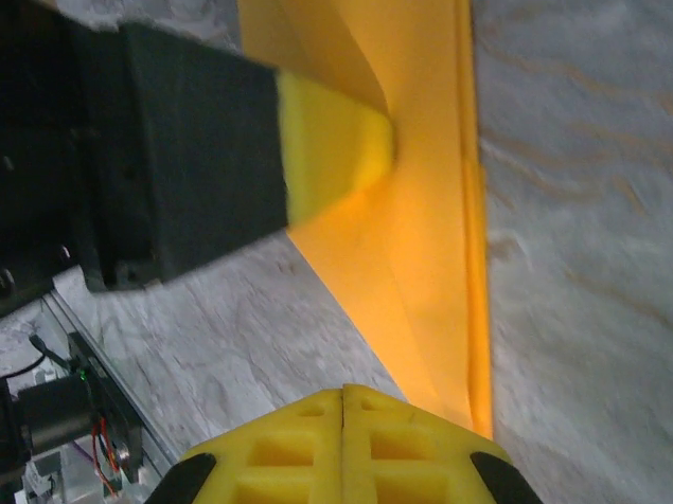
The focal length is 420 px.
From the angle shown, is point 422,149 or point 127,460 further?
point 127,460

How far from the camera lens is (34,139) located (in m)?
0.086

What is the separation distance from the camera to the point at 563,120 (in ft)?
0.286

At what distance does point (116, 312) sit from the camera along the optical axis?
35.2 centimetres

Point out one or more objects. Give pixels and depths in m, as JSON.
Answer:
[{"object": "paper", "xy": [422, 230], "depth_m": 0.117}]

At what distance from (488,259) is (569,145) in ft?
0.105

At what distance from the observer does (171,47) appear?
3.40 inches

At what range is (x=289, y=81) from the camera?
9.0 cm

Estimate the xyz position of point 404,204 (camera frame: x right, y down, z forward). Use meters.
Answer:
(0.020, -0.014, 0.120)

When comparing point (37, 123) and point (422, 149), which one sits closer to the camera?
point (37, 123)

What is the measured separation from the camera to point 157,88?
0.088m

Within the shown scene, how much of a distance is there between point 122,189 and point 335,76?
73 mm

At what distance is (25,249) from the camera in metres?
0.093

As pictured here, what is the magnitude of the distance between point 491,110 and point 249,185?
0.196ft

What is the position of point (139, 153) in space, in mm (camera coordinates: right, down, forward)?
(-46, -23, 96)

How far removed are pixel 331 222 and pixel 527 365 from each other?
7.5 centimetres

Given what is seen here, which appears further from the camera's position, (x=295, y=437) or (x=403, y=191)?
(x=403, y=191)

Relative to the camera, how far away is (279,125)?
92mm
